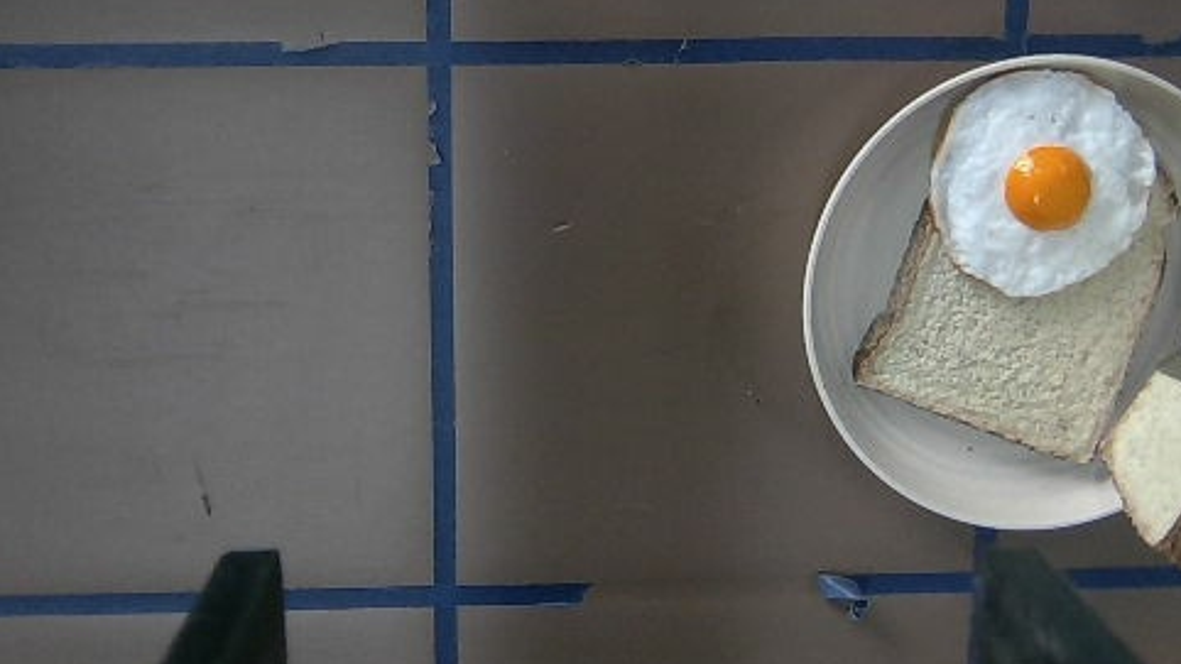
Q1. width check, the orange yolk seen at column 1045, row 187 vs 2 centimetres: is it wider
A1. yes

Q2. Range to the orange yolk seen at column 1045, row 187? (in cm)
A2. The camera is 44.4 centimetres from the orange yolk seen at column 1045, row 187.

